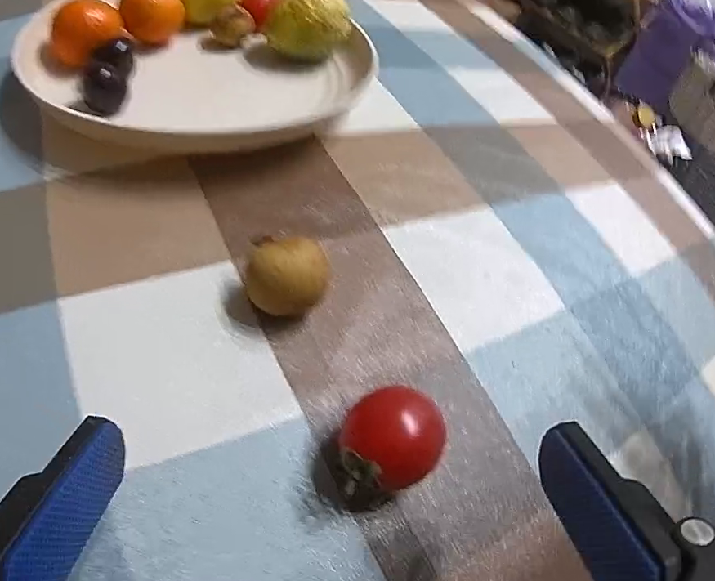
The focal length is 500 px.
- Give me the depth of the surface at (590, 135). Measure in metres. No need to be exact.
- 0.34 metres.
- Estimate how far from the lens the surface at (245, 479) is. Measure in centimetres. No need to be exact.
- 14 centimetres.
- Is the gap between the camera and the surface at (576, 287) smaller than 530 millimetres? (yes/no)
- Yes.
